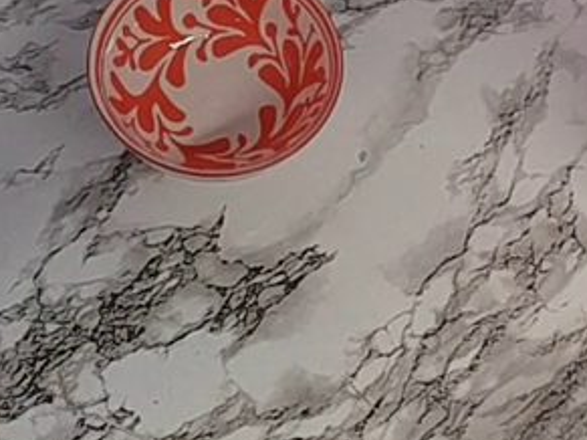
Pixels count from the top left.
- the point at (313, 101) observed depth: 31.1 centimetres.
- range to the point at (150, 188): 33.5 centimetres.
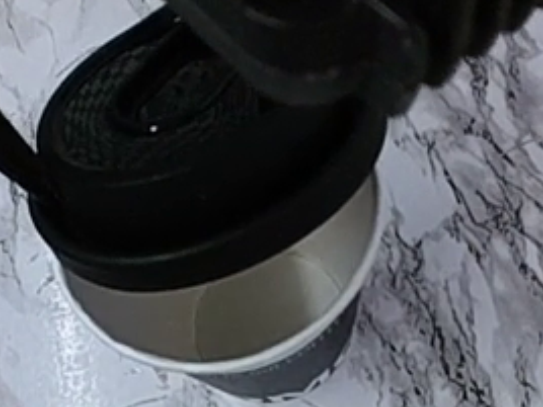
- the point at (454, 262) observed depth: 27.6 centimetres.
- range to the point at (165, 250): 13.6 centimetres.
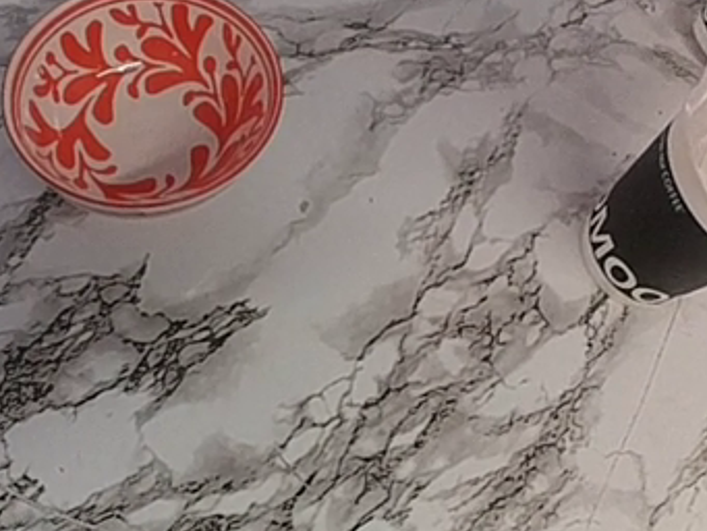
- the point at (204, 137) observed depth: 31.1 centimetres.
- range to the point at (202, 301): 30.1 centimetres.
